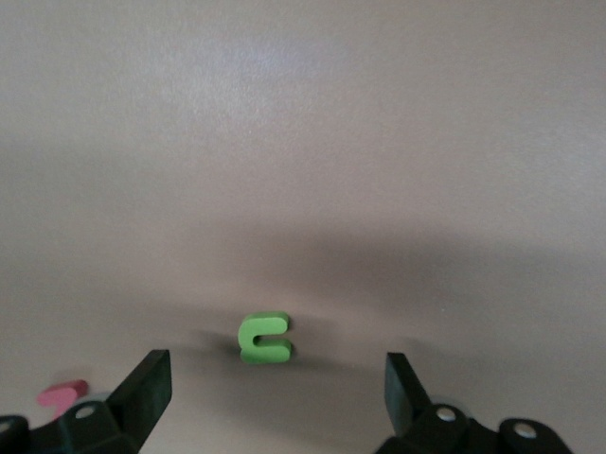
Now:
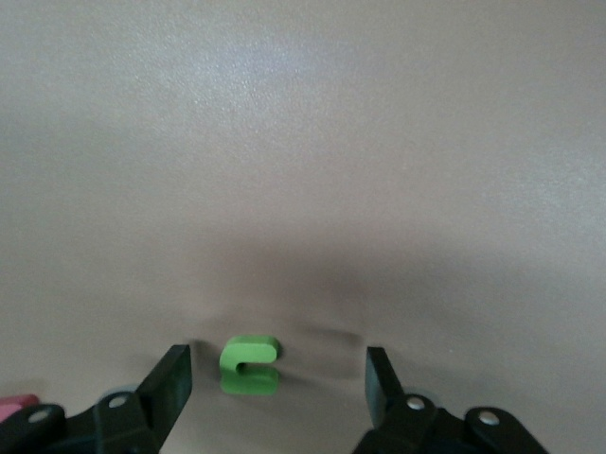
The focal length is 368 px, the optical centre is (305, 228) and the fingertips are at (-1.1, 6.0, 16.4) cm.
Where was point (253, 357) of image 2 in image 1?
[267, 330]
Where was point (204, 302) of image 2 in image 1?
[220, 286]
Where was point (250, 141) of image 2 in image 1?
[245, 141]
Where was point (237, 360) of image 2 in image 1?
[253, 334]
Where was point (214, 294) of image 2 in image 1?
[228, 278]
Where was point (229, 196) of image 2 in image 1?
[232, 191]
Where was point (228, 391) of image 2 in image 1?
[248, 361]
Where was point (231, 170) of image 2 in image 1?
[231, 168]
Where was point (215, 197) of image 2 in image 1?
[220, 193]
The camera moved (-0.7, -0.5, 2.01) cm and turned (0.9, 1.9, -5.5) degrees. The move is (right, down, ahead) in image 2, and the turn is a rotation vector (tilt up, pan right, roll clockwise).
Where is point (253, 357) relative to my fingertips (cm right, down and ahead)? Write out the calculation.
Same point in image 1: (267, 330)
Lens distortion: small
With the camera's turn undone = (267, 330) rotated by (-0.9, -1.9, 5.5) degrees = (244, 332)
Shift in y = 332 - 357 = -25 px
Pixels from centre = 332 - 228 = 104 px
Depth = (focal length × move down - pixels from centre × move ahead) / shift = (368 × (-0.5) - 104 × 2.01) / (-25) = (-184 - 209.04) / (-25) = -393.04 / (-25) = 15.7 cm
Right of the camera = (x - centre x) × depth / focal length = (253 - 305) × 15.7 / 368 = -2.2 cm
Down from the camera = (y - centre y) × depth / focal length = (357 - 228) × 15.7 / 368 = 5.5 cm
Offset = (right, down, depth) - fingertips = (-2.2, 5.5, 15.7) - (-1.1, 6.0, 16.4) = (-1.1, -0.5, -0.7) cm
Between the fingers? yes
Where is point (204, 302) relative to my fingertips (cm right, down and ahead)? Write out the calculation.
Same point in image 1: (220, 286)
Lens distortion: small
With the camera's turn undone = (220, 286) rotated by (-0.9, -1.9, 5.5) degrees = (201, 283)
Shift in y = 283 - 302 = -19 px
Pixels from centre = 283 - 228 = 55 px
Depth = (focal length × move down - pixels from centre × move ahead) / shift = (368 × (-0.5) - 55 × 2.01) / (-19) = (-184 - 110.55) / (-19) = -294.55 / (-19) = 15.5 cm
Right of the camera = (x - centre x) × depth / focal length = (204 - 305) × 15.5 / 368 = -4.3 cm
Down from the camera = (y - centre y) × depth / focal length = (302 - 228) × 15.5 / 368 = 3.1 cm
Offset = (right, down, depth) - fingertips = (-4.3, 3.1, 15.5) - (-1.1, 6.0, 16.4) = (-3.2, -2.9, -0.9) cm
Between the fingers? no
